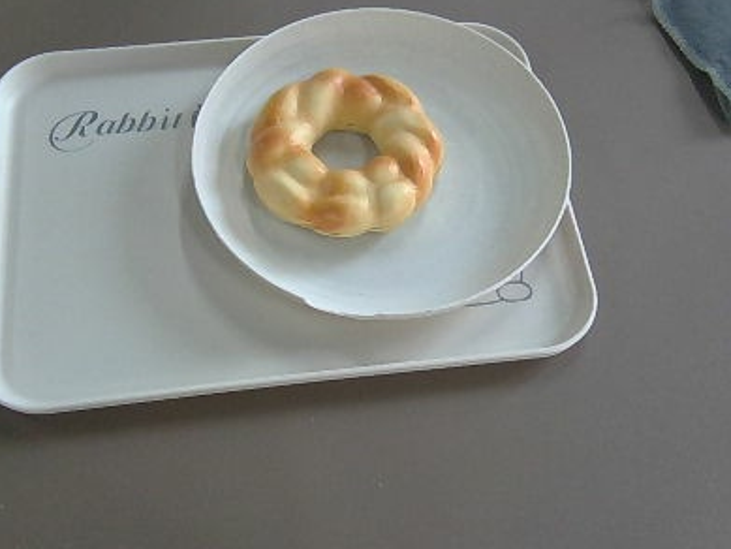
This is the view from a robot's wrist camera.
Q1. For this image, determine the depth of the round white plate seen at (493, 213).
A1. 47.3 centimeters.

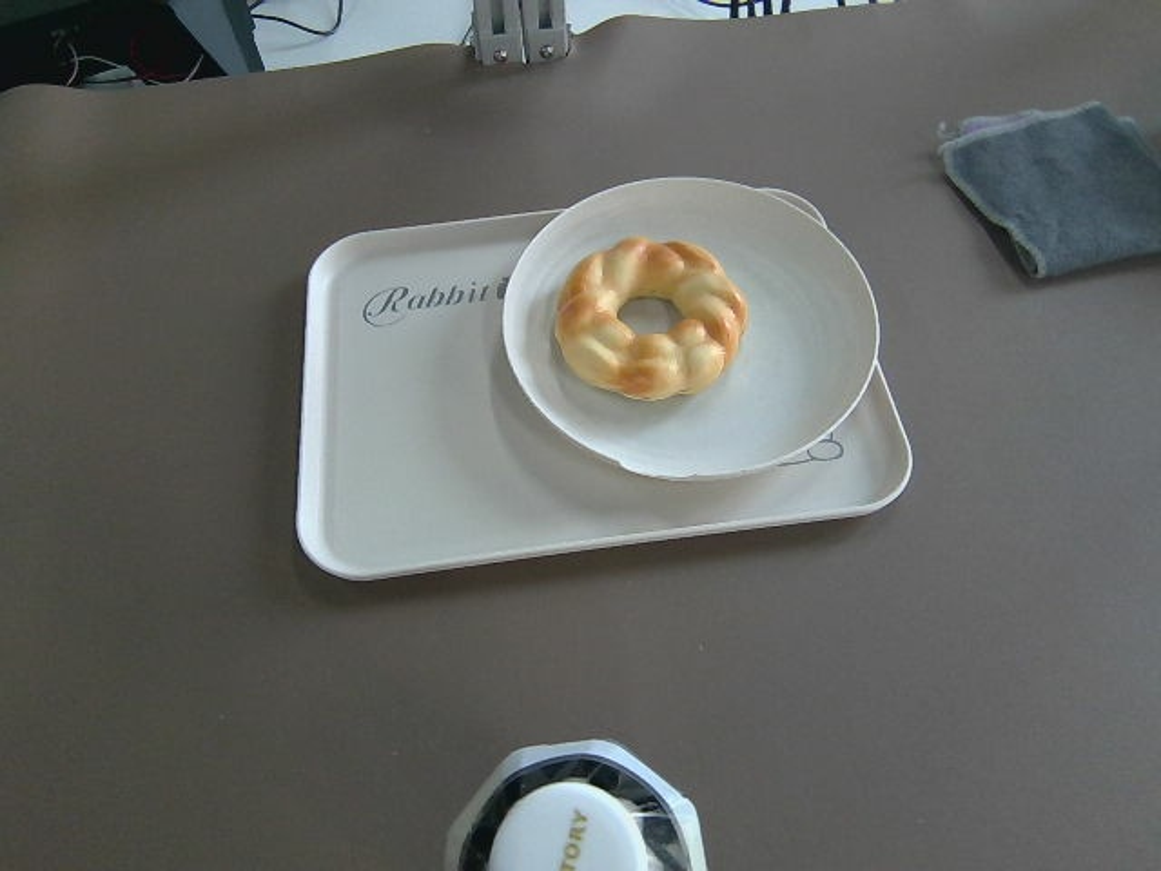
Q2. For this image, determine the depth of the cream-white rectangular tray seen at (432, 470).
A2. 43.8 centimeters.

